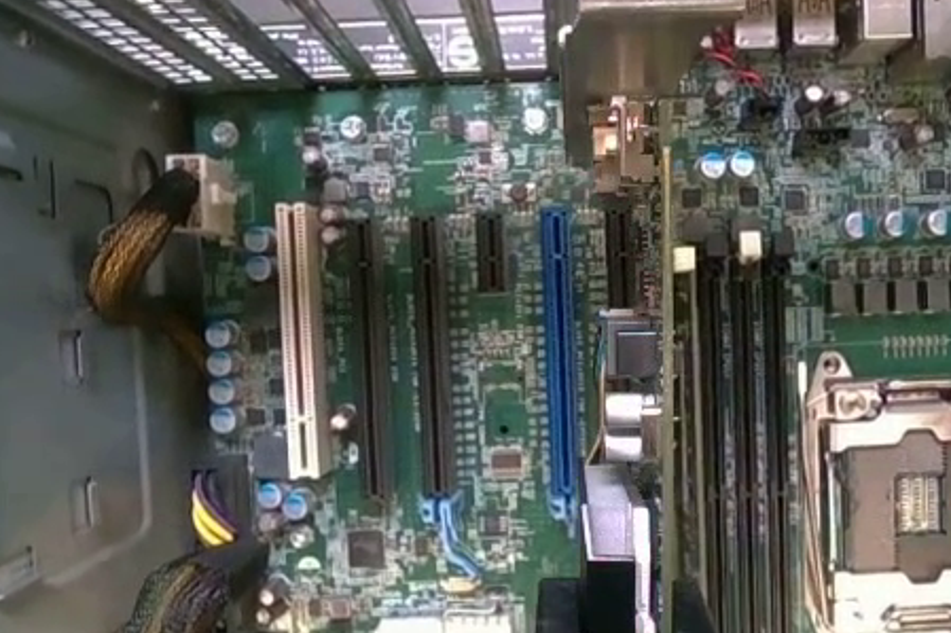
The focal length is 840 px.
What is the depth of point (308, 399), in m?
0.26
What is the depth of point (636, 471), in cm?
16.1
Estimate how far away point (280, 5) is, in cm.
19.9
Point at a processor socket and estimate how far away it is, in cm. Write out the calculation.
Position in the image: (920, 466)
Endpoints: (916, 379), (923, 629)
Apparent span = sqrt((923 - 916)^2 + (629 - 379)^2) = 250 px
True span ≈ 8.3 cm
Depth = focal length * true span / apparent span = 840 * 8.3 / 250 = 27.9 cm
